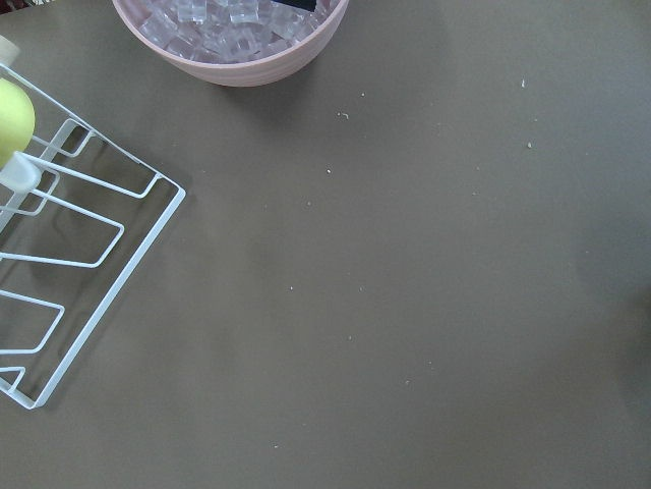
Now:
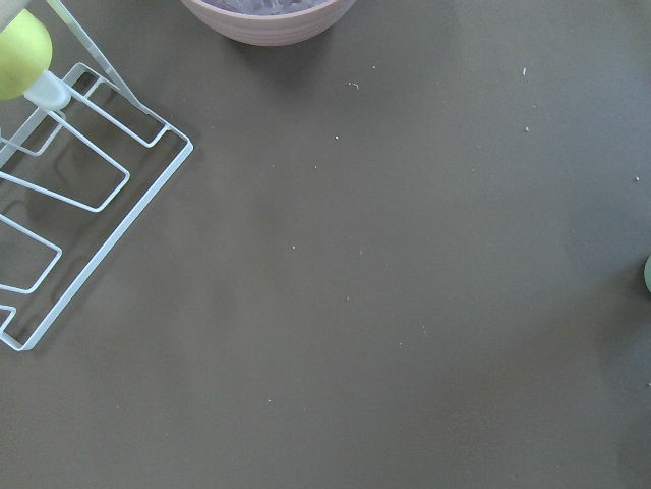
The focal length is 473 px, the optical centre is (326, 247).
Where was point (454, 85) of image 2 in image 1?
[448, 105]
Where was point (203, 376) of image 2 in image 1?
[209, 425]
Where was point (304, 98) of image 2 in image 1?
[293, 133]
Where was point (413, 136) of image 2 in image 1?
[408, 162]
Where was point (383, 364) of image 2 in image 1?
[390, 404]
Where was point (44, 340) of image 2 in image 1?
[54, 396]
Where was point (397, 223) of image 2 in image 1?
[396, 256]
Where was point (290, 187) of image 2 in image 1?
[284, 227]
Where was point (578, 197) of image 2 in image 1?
[589, 213]
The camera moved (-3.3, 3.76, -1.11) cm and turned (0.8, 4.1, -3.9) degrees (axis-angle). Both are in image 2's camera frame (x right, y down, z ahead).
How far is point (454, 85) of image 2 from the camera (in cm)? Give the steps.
In image 1: (448, 105)
Lens distortion: small
Corrected for the turn = (448, 105) rotated by (-0.8, -4.1, 3.9) degrees = (421, 122)
Parallax in y = 122 - 85 = 37 px
Pixels from centre = 122 - 247 = -125 px
Depth = (focal length · move down - pixels from centre · move ahead) / parallax = (473 · 3.76 - (-125) · (-1.11)) / 37 = (1778.48 - 138.75) / 37 = 1639.73 / 37 = 44.3 cm
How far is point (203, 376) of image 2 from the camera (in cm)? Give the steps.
In image 1: (209, 425)
Lens distortion: small
Corrected for the turn = (209, 425) rotated by (-0.8, -4.1, 3.9) degrees = (159, 427)
Parallax in y = 427 - 376 = 51 px
Pixels from centre = 427 - 247 = 180 px
Depth = (focal length · move down - pixels from centre · move ahead) / parallax = (473 · 3.76 - 180 · (-1.11)) / 51 = (1778.48 - (-199.8)) / 51 = 1978.28 / 51 = 38.8 cm
